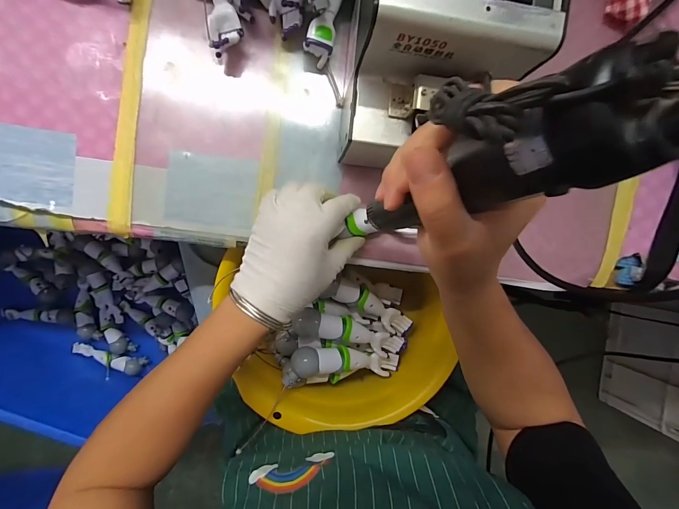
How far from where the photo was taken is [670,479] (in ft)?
4.304

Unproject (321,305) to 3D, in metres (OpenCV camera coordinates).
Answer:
(-0.023, 0.066, 0.432)

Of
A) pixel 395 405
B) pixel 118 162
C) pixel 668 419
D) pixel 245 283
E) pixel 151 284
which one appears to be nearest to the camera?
pixel 245 283

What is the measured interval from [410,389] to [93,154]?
430mm

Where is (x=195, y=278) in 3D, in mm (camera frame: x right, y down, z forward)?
(-198, 33, 459)

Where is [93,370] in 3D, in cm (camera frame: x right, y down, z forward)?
(-54.3, 25.7, 72.8)

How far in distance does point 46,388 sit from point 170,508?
0.419m

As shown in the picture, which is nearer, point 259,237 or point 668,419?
point 259,237

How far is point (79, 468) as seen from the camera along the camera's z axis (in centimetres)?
27.4

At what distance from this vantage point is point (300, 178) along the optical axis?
1.127 ft

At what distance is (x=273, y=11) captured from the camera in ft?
1.046

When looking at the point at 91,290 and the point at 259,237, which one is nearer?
the point at 259,237

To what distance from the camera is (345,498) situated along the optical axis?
0.230m

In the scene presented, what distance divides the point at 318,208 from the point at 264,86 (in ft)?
0.511

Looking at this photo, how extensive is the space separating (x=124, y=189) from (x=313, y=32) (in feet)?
0.758

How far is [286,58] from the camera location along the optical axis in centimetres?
34.2

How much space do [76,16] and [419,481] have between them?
1.645 ft

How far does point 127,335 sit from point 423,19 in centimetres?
82.4

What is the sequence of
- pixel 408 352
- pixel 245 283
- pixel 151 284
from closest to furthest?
pixel 245 283 → pixel 408 352 → pixel 151 284

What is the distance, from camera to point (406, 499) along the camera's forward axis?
23.3cm

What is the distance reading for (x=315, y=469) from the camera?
0.860ft

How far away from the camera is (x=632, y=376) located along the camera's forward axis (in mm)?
1150

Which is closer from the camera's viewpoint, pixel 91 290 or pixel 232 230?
pixel 232 230
